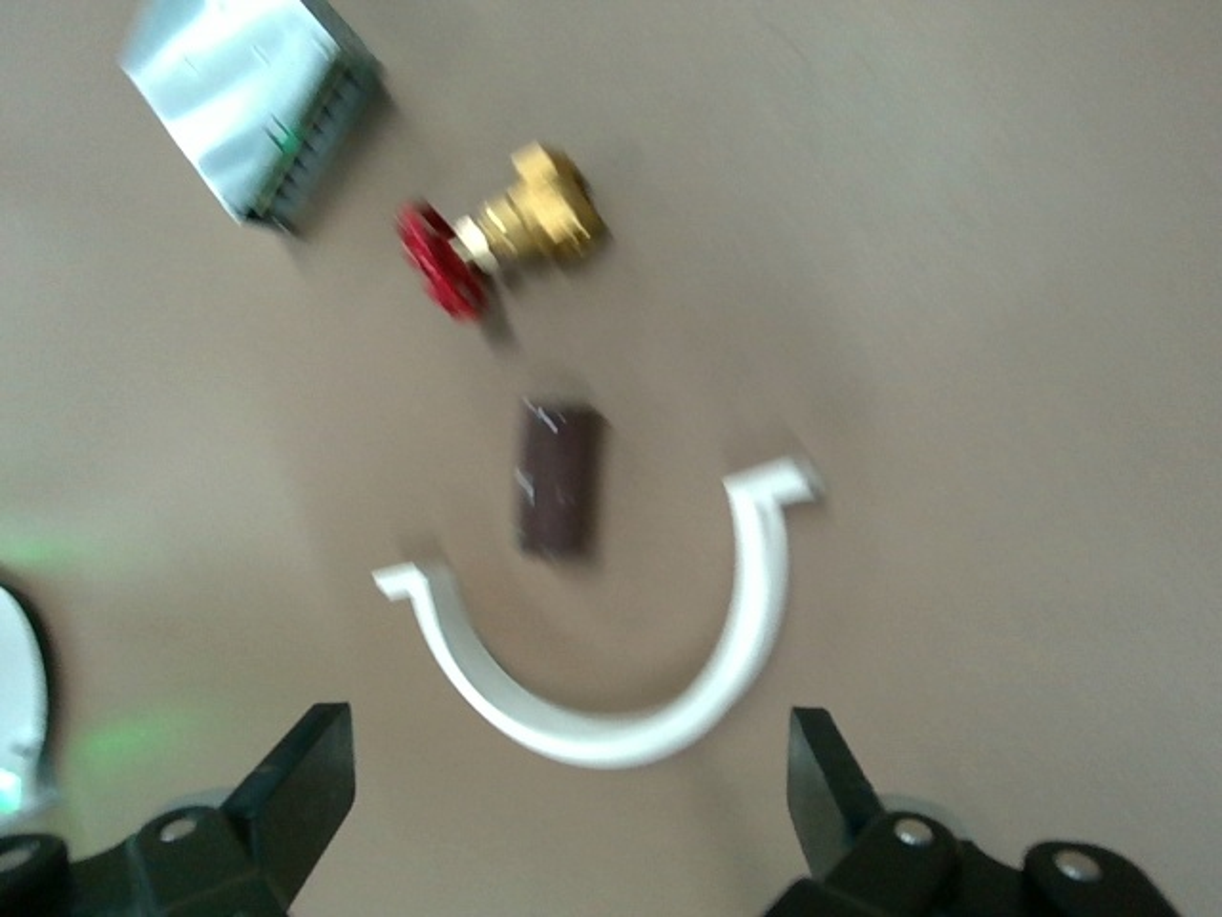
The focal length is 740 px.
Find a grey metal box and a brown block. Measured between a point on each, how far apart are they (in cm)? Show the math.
Grey metal box: at (249, 96), depth ≈ 34.3 cm
Brown block: at (556, 478), depth ≈ 28.9 cm
Offset across the image ≈ 23.1 cm
Depth offset = 34.3 - 28.9 = 5.4 cm
Distance = √(offset across the image² + depth offset²) = √(23.1² + 5.4²) = 23.7 cm
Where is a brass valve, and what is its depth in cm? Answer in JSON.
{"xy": [506, 230], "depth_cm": 29.4}
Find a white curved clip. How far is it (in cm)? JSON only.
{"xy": [611, 740], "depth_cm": 28.3}
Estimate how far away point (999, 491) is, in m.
0.241
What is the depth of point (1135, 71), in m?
0.220
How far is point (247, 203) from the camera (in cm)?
34.9
